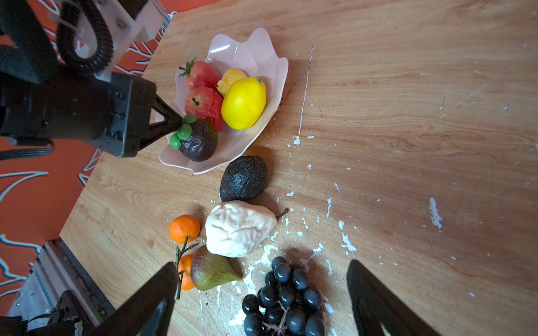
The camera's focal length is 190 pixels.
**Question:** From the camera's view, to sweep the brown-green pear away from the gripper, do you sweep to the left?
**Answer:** yes

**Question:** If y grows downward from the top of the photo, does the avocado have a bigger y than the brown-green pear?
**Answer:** no

